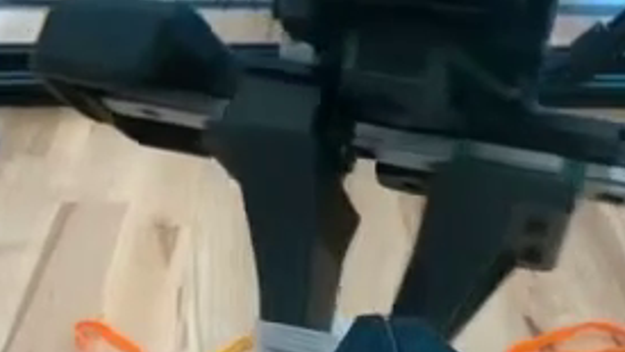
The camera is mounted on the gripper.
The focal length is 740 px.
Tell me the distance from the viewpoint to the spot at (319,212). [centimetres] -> Approx. 17.1 cm.
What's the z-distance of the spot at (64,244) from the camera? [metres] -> Approx. 0.446 m.
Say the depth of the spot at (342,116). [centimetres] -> Approx. 18.2 cm.
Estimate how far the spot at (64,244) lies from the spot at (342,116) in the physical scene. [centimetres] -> Approx. 31.2 cm.
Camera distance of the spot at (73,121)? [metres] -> Approx. 0.565 m.
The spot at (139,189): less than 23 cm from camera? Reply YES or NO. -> NO.
